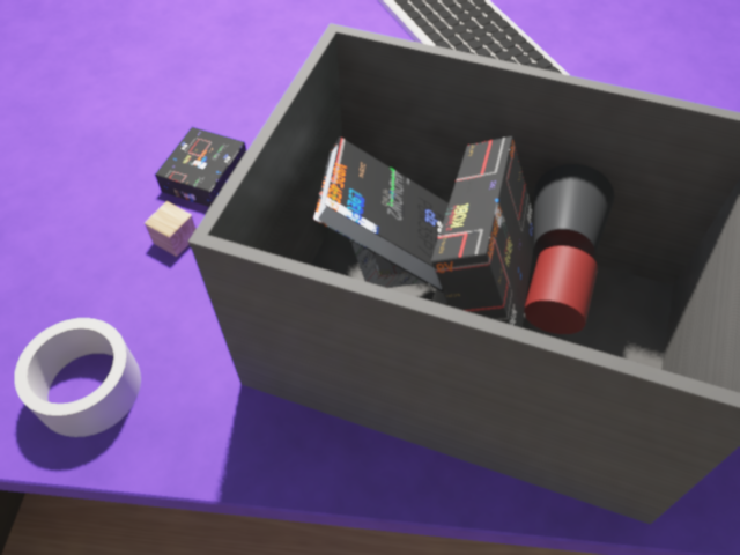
The straight-line distance between the spot at (x=257, y=355) and the cylinder @ (x=561, y=290) is 25.6 cm.
The book @ (x=380, y=211) and the block @ (x=170, y=228) are 27.4 cm apart.
The cylinder @ (x=561, y=290) appears at a camera distance of 52.7 cm.
Of the book @ (x=380, y=211) and the block @ (x=170, y=228), the more distant from the viewpoint is the block.
In camera coordinates, the spot at (x=249, y=400) has a depth of 65.0 cm.
The spot at (x=201, y=330) appears at a camera distance of 69.4 cm.
The spot at (x=718, y=249) appears at a camera distance of 58.4 cm.
The z-distance from the camera to the spot at (x=693, y=310) is 60.8 cm.
